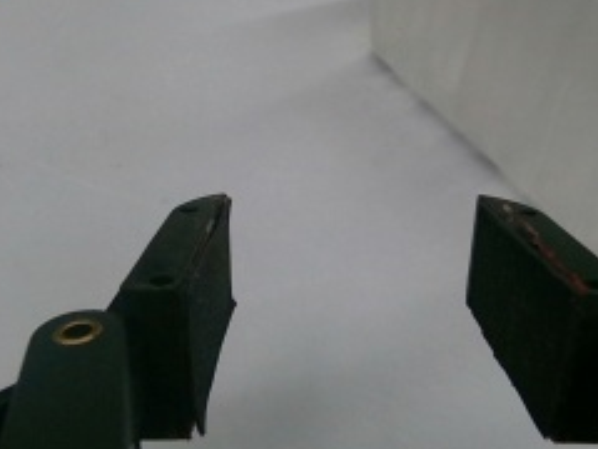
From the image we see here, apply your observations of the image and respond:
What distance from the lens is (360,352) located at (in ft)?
0.618

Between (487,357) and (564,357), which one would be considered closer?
(564,357)

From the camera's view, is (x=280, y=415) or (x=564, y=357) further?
(x=280, y=415)

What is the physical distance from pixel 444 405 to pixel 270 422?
56 millimetres

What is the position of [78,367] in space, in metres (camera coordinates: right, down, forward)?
(-0.026, 0.017, 0.063)

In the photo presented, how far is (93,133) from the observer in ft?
0.875

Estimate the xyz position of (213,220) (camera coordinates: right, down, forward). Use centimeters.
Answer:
(-1.5, -0.1, 9.5)

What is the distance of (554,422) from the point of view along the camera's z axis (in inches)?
3.06

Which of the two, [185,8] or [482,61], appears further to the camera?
[185,8]

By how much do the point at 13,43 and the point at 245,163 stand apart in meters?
0.182

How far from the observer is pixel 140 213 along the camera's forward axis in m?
0.232

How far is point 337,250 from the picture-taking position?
217 millimetres

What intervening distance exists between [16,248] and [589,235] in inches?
8.87

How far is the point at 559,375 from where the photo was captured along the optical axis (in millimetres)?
76

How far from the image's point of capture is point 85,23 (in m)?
0.334

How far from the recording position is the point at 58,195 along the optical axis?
239mm

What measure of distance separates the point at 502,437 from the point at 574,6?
0.138m

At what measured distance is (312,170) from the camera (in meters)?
0.247

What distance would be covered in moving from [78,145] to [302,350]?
0.153 metres

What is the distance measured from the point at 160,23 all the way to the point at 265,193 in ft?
0.533

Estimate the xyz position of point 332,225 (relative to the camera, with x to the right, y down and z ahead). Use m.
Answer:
(0.014, 0.000, 0.226)

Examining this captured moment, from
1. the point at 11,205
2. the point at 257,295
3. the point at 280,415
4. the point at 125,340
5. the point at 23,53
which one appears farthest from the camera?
the point at 23,53

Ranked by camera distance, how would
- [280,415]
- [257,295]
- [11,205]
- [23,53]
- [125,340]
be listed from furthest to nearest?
1. [23,53]
2. [11,205]
3. [257,295]
4. [280,415]
5. [125,340]
